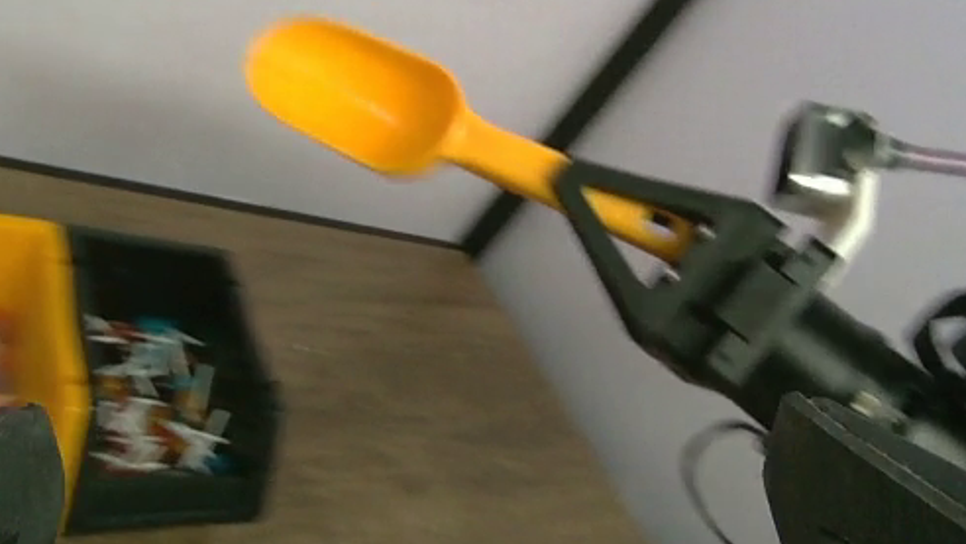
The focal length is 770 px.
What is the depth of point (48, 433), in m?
0.093
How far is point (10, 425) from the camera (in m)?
0.085
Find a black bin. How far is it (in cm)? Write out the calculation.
Pixel: (130, 279)
Edge pixels: (173, 524), (175, 245)
Apparent span = √((175 − 173)² + (524 − 245)²) = 279 px
True span ≈ 18.2 cm
Distance from the camera = focal length × true span / apparent span = 770 × 18.2 / 279 = 50.2 cm
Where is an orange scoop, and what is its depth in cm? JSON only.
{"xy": [370, 99], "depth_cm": 37.9}
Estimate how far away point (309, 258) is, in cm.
75.2
